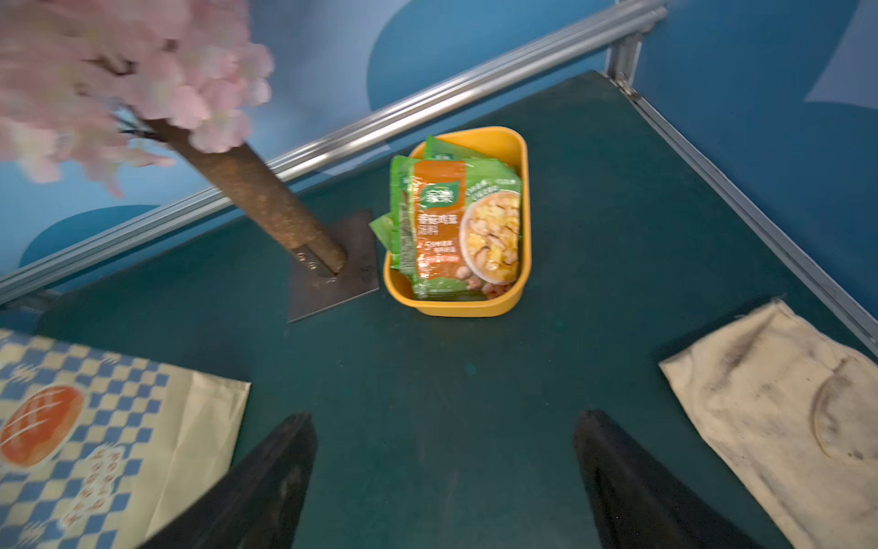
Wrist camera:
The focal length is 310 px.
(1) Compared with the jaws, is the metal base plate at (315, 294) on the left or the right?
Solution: Left
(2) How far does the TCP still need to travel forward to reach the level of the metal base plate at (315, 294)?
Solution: 31.9 cm
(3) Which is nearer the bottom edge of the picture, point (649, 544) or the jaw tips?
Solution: Point (649, 544)
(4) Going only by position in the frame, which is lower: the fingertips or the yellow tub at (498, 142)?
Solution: The fingertips
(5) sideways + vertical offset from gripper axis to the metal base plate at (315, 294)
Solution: Left 18.5 cm and down 15.8 cm
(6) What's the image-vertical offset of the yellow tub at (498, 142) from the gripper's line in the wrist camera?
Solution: Up 3.3 cm
